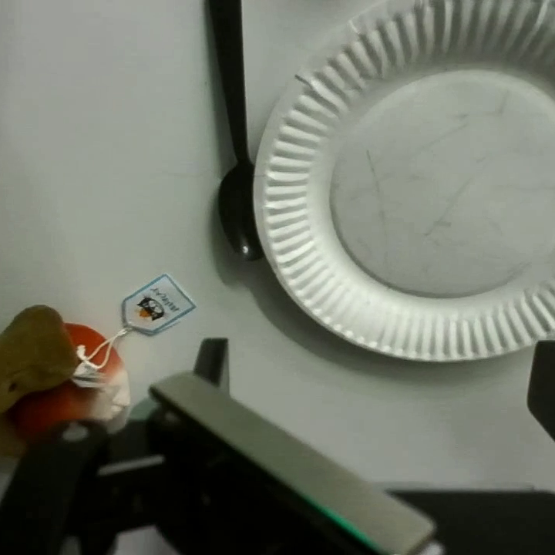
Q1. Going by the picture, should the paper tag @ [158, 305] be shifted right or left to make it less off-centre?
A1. right

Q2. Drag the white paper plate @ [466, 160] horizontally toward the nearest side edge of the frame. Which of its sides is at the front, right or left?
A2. right

